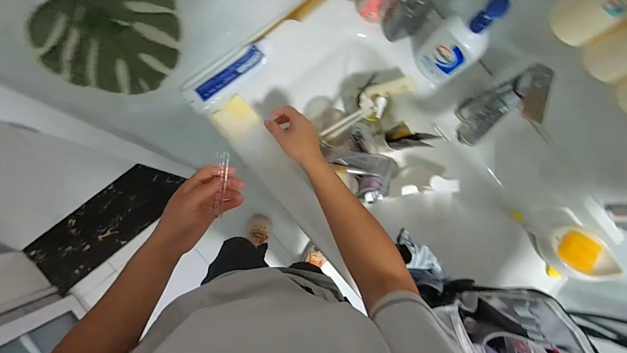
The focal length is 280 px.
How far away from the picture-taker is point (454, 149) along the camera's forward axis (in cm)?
66.8

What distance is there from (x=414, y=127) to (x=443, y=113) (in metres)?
0.08

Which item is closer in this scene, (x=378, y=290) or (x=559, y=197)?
(x=378, y=290)

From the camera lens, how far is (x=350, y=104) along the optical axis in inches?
28.39

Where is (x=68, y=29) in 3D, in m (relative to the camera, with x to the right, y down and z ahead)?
(-0.238, -0.142, 0.274)

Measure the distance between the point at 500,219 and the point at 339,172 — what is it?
36.3cm

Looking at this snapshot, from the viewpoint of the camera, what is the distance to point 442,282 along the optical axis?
1.759 ft

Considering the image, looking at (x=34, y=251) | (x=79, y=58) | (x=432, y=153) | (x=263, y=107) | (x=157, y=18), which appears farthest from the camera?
(x=34, y=251)

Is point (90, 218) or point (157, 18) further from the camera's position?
point (90, 218)

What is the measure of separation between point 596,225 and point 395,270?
0.53 m

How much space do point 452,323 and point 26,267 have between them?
149.3 centimetres

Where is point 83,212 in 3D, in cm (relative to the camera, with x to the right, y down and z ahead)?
(-98.8, 15.3, 121.6)

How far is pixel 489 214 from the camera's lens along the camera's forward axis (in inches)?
24.54

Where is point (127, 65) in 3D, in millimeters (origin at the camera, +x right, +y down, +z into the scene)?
(-240, -143, 365)

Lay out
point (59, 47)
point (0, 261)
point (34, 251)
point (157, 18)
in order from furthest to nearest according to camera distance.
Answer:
1. point (34, 251)
2. point (0, 261)
3. point (157, 18)
4. point (59, 47)

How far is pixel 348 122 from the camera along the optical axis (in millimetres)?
612

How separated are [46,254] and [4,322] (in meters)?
0.26

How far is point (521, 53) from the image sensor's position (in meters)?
0.51

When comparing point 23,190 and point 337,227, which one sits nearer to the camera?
point 337,227

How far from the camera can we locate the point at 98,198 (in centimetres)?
123.0

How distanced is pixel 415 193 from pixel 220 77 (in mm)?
467

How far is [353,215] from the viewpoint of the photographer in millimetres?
385

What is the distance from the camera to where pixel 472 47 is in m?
0.51
